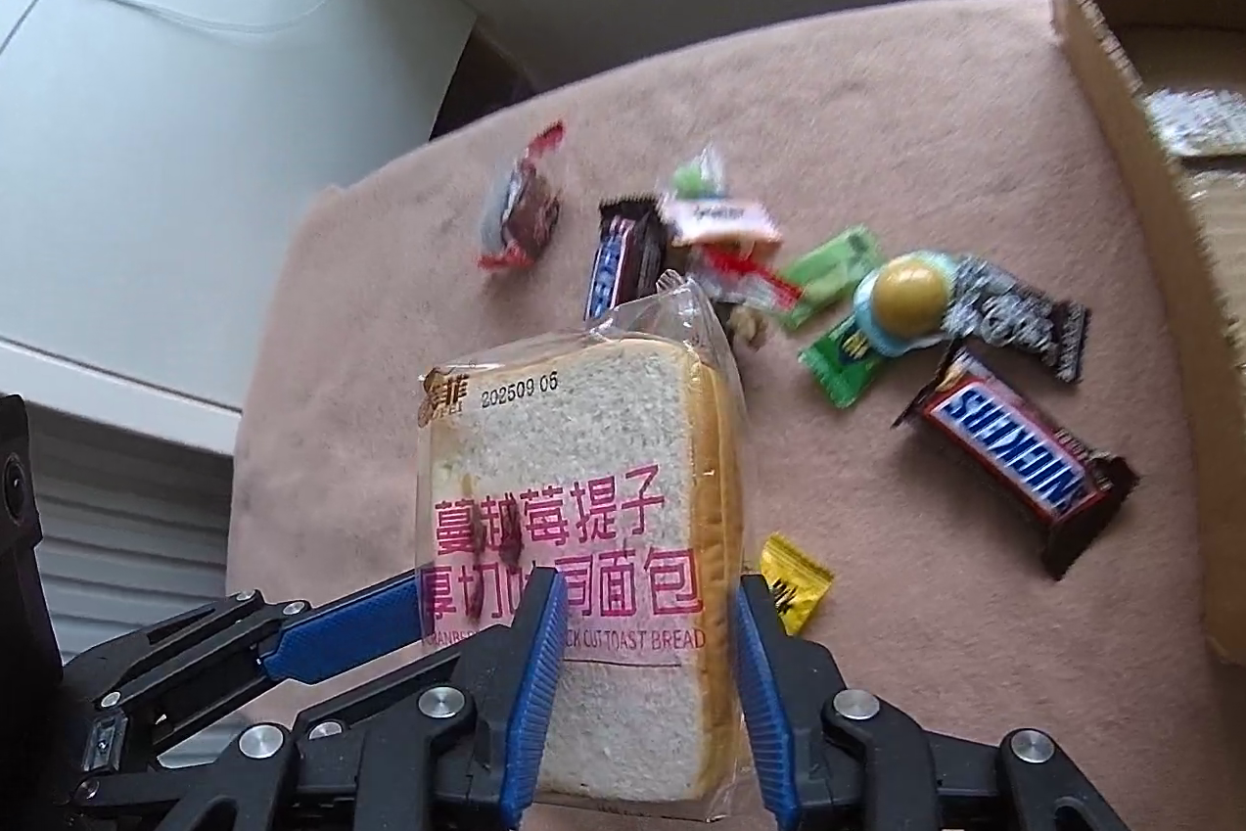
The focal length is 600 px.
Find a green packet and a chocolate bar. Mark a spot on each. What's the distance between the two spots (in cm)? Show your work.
Green packet: at (840, 358), depth: about 20.2 cm
Chocolate bar: at (1074, 486), depth: about 14.4 cm
Offset in the image plane: about 7.2 cm
Depth offset = 20.2 - 14.4 = 5.8 cm
Total distance = sqrt(offset in the image plane^2 + depth offset^2) = sqrt(7.2^2 + 5.8^2) = 9.2 cm
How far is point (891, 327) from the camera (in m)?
0.186
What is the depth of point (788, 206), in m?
0.229
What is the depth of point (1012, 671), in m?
0.149
